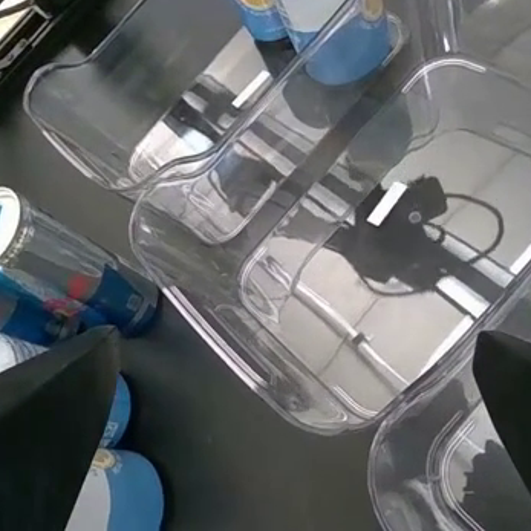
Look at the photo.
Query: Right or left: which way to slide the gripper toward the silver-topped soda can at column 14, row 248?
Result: left
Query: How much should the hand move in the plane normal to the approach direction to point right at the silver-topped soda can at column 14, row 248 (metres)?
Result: left 0.138 meters / down 0.033 meters
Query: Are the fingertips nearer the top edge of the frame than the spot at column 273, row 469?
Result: yes
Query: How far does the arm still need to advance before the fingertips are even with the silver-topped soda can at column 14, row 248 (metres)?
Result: 0.154 meters
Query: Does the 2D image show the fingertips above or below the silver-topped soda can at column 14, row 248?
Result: below
